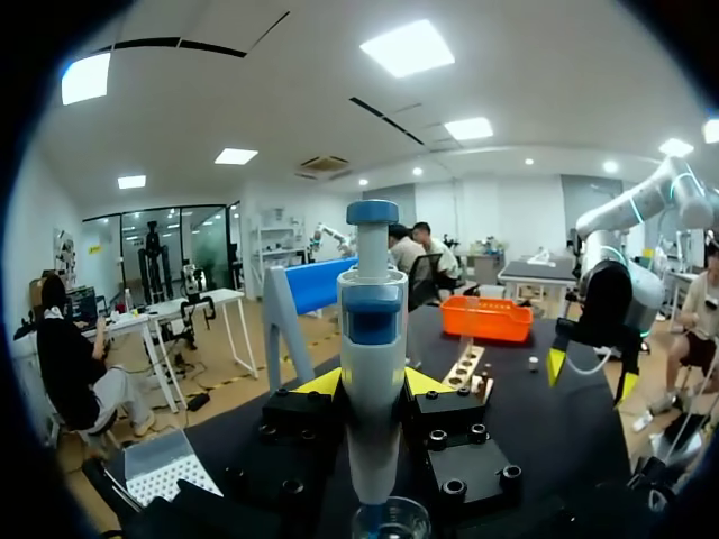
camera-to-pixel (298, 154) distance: 3.48 meters
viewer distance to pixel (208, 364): 1.90 meters
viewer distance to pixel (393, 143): 3.35 meters
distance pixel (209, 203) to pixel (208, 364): 4.59 meters
